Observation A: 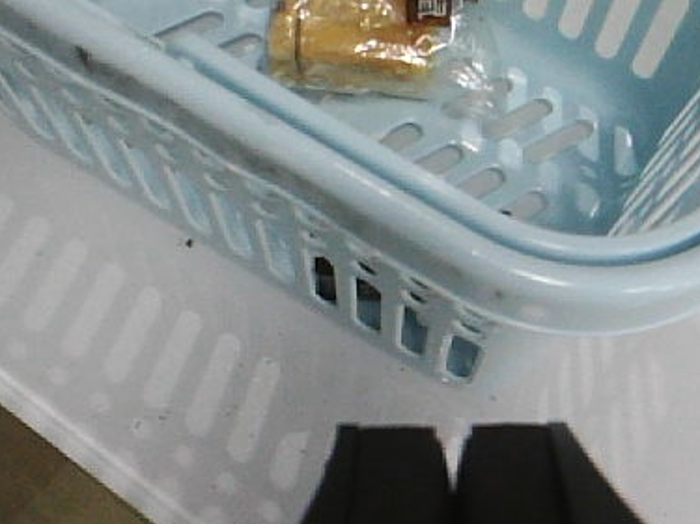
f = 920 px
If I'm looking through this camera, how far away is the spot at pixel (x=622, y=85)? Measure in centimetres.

The depth of the spot at pixel (x=622, y=85) is 41.6 cm.

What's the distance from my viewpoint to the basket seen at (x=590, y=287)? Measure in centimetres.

From the lens, the basket seen at (x=590, y=287) is about 18.9 cm away.

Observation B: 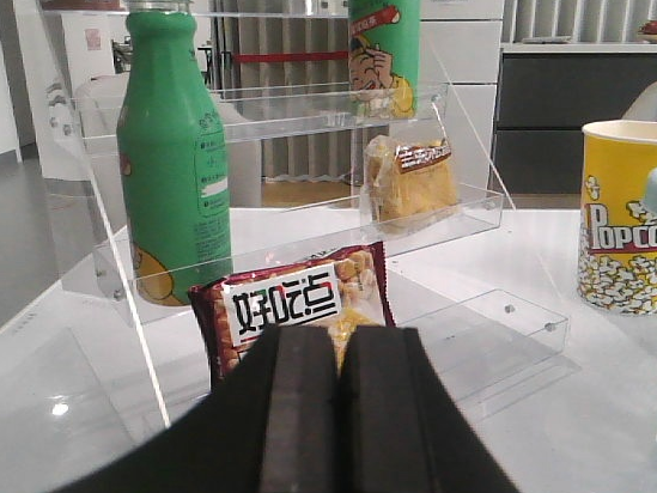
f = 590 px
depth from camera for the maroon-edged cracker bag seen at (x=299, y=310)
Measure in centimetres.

Looking through the camera, the maroon-edged cracker bag seen at (x=299, y=310) is about 37.7 cm away.

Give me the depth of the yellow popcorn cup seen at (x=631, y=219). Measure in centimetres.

Along the camera's viewing axis, the yellow popcorn cup seen at (x=631, y=219) is 54.4 cm out.

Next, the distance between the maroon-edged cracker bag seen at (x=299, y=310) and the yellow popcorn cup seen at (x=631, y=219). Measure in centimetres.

From the maroon-edged cracker bag seen at (x=299, y=310) to the yellow popcorn cup seen at (x=631, y=219) it is 35.0 cm.

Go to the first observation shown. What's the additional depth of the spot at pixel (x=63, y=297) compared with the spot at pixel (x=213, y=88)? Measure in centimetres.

The offset in depth of the spot at pixel (x=63, y=297) relative to the spot at pixel (x=213, y=88) is 18.0 cm.

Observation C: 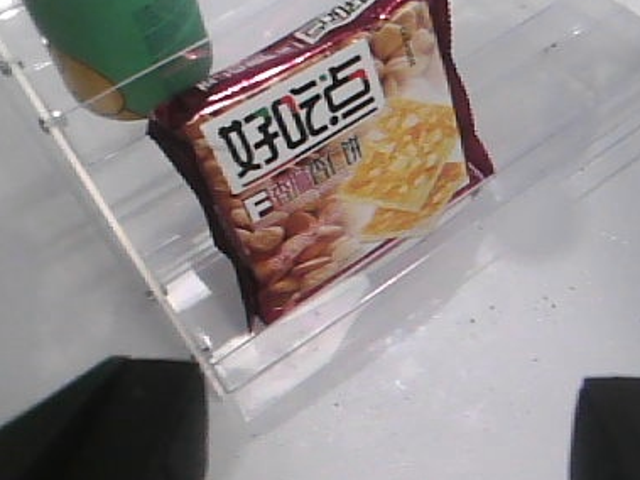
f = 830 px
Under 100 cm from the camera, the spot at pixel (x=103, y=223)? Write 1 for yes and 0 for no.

1

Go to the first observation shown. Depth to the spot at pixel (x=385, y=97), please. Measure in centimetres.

The range from the camera to the spot at pixel (x=385, y=97) is 42.6 cm.

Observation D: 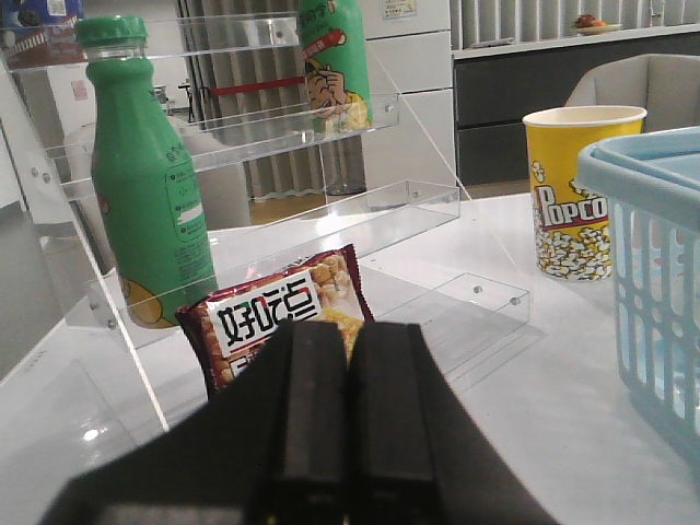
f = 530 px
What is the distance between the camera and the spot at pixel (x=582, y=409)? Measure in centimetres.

The range from the camera to the spot at pixel (x=582, y=409) is 40.3 cm.

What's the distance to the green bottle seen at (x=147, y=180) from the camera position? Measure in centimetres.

Along the camera's viewing axis, the green bottle seen at (x=147, y=180) is 34.8 cm out.

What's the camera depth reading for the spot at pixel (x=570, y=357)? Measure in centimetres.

The distance between the lens and the spot at pixel (x=570, y=357) is 46.8 cm.

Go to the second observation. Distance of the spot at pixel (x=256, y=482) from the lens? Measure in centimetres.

Along the camera's viewing axis, the spot at pixel (x=256, y=482) is 7.2 cm out.

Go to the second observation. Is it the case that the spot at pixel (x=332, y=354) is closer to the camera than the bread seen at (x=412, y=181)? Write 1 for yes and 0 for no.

1

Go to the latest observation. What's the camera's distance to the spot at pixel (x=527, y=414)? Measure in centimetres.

The camera's distance to the spot at pixel (x=527, y=414) comes out to 40.5 cm.

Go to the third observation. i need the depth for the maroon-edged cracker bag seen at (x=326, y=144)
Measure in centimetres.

The maroon-edged cracker bag seen at (x=326, y=144) lies at roughly 36.2 cm from the camera.

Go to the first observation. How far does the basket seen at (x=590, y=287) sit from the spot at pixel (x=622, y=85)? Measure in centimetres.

Taking depth into account, the spot at pixel (x=622, y=85) and the basket seen at (x=590, y=287) are 25.5 cm apart.

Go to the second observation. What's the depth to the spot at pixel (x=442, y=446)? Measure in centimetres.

The camera's distance to the spot at pixel (x=442, y=446) comes out to 7.9 cm.

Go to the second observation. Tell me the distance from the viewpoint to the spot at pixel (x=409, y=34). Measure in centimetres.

From where the picture was taken, the spot at pixel (x=409, y=34) is about 51.7 cm away.

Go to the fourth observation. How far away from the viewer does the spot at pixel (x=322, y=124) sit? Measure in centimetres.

The z-distance from the camera to the spot at pixel (x=322, y=124) is 51.7 cm.

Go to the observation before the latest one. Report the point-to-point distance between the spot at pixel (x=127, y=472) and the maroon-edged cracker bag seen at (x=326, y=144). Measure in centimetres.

The Euclidean distance from the spot at pixel (x=127, y=472) to the maroon-edged cracker bag seen at (x=326, y=144) measures 27.9 cm.

